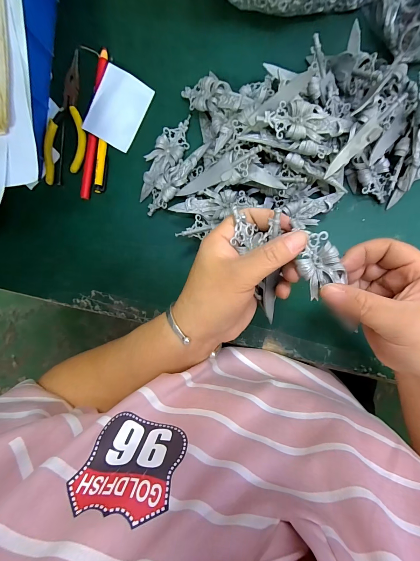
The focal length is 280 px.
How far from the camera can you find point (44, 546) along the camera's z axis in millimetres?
115

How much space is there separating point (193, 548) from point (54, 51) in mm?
459

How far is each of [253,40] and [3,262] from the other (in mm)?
377

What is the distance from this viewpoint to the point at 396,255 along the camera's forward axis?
0.193 metres

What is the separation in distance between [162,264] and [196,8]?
0.274m

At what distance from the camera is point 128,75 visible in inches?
12.61

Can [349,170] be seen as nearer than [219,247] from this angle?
No

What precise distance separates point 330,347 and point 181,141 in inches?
11.16

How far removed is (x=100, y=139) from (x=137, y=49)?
105 mm

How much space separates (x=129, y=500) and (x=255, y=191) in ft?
0.920

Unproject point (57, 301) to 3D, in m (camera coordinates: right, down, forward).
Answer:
(-0.182, 0.028, 0.338)

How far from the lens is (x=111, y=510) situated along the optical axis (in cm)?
12.9

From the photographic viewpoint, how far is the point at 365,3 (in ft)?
0.974

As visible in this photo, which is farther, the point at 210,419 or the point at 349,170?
the point at 349,170

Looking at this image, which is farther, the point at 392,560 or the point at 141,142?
the point at 141,142

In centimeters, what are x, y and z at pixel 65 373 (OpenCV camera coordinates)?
(-13.2, 8.7, 25.1)

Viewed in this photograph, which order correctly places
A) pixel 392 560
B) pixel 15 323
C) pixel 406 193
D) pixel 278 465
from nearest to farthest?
pixel 392 560 → pixel 278 465 → pixel 406 193 → pixel 15 323

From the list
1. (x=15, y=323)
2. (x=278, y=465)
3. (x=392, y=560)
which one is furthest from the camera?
(x=15, y=323)

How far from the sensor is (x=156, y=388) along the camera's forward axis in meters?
0.200

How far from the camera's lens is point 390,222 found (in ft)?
0.977

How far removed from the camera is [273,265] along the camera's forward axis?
7.52 inches

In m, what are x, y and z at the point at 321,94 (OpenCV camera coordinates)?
(0.105, -0.171, 0.267)

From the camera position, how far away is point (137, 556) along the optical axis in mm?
117
